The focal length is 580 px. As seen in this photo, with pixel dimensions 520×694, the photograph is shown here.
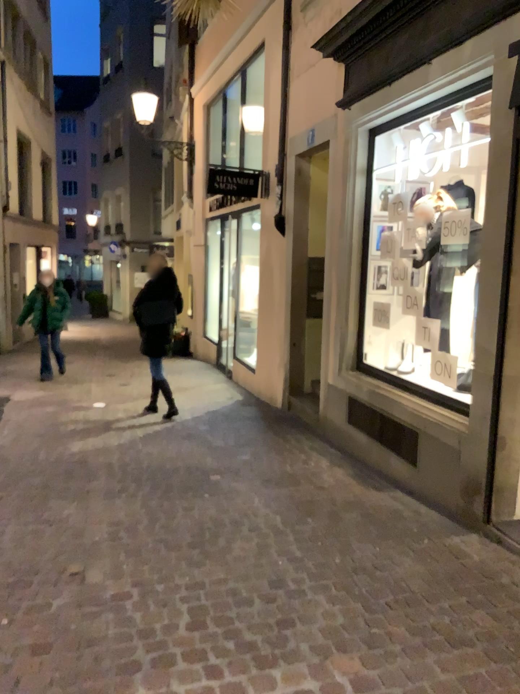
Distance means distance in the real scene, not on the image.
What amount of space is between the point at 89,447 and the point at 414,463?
2.67 metres

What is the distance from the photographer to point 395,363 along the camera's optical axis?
186 inches

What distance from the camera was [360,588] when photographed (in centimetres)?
263

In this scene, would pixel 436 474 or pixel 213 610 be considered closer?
pixel 213 610

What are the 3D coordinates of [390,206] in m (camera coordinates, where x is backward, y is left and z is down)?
(-4.46, -1.01, -1.03)

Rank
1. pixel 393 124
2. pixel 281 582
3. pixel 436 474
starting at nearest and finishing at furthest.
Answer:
pixel 281 582
pixel 436 474
pixel 393 124

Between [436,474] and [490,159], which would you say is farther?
[436,474]

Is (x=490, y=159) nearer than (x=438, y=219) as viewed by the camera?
Yes

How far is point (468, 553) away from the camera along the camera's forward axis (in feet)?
9.73

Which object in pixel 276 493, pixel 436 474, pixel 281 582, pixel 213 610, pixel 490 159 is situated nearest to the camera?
pixel 213 610

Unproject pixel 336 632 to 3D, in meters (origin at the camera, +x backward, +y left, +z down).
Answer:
(-2.30, -0.31, 1.16)

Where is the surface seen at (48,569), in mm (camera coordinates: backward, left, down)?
(-2803, 1017, 1111)

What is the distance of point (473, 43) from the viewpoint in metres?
3.18

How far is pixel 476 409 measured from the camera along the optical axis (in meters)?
3.22

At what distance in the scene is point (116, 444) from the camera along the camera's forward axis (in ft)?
16.4

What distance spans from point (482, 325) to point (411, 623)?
62.7 inches

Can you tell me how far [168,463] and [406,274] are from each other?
2361 millimetres

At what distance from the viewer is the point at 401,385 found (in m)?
4.42

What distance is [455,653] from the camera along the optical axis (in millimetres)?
2154

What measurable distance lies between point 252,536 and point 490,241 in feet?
6.69

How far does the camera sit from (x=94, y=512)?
352cm

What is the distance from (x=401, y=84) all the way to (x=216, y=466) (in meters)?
3.01

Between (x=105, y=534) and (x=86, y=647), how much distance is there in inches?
40.6
